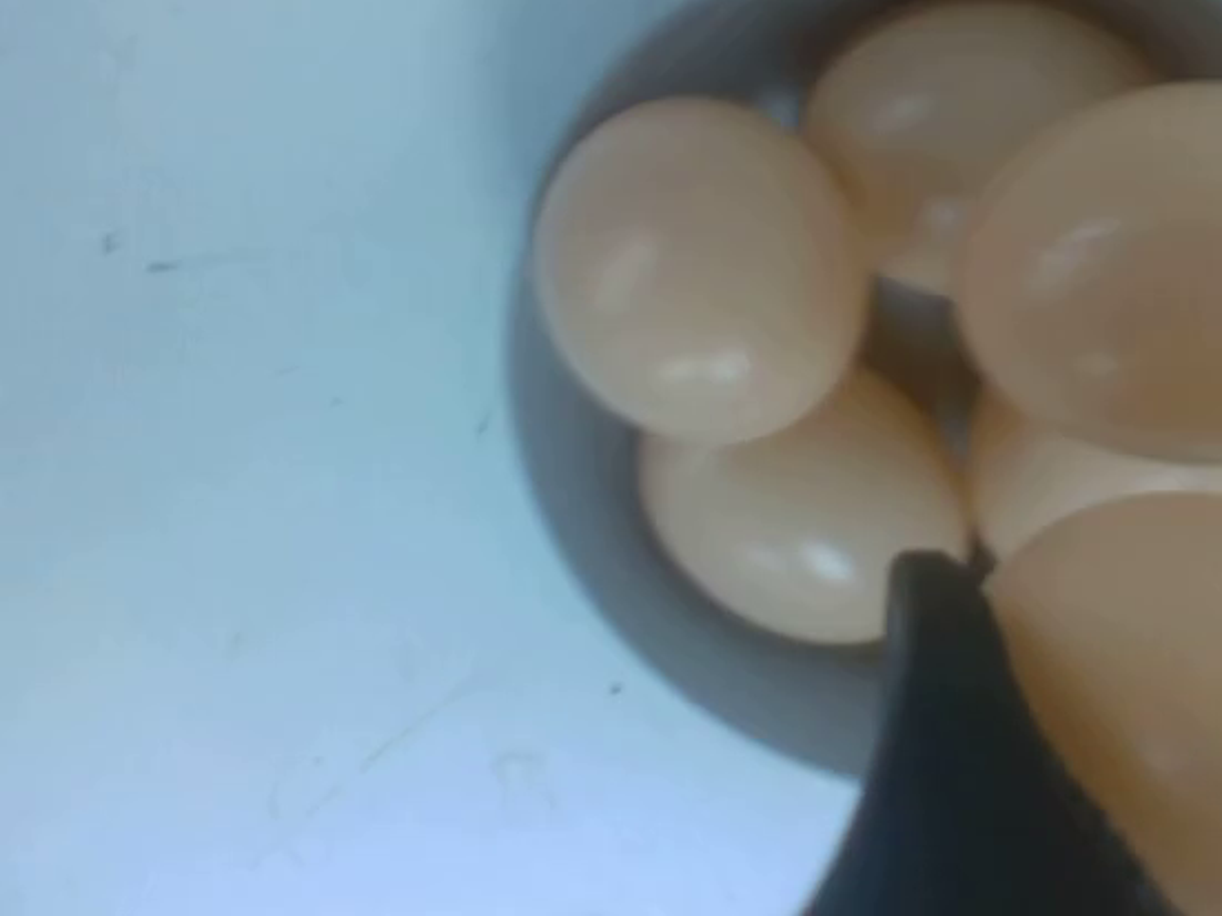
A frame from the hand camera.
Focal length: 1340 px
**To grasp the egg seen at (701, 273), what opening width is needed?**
4.1 cm

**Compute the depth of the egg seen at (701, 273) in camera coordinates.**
16.2 cm

